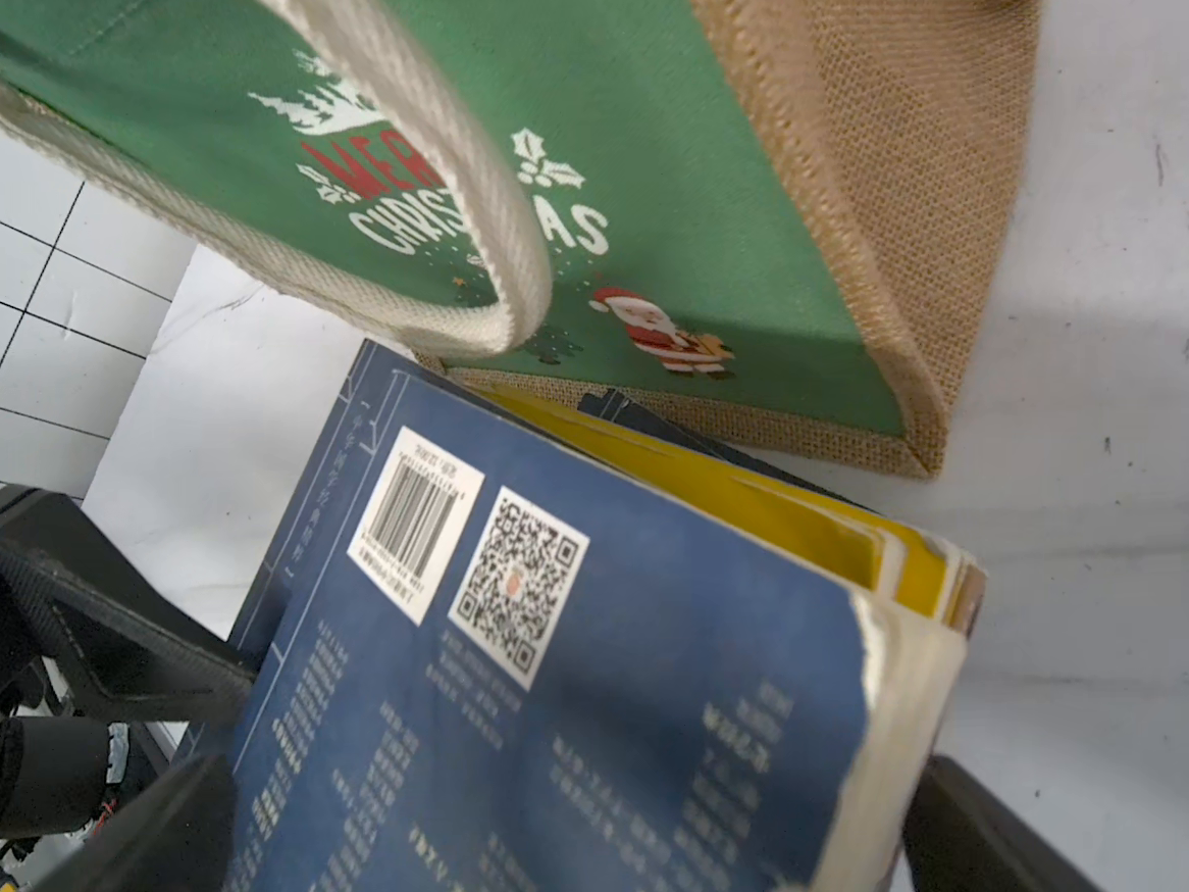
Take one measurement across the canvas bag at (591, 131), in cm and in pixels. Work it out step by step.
Real span ≈ 30.5 cm
Opposite edges: (7, 131), (1023, 131)
Span in pixels = 1023 − 7 = 1016 px
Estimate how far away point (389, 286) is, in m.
0.231
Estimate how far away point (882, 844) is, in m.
0.074
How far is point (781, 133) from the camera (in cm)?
11.4
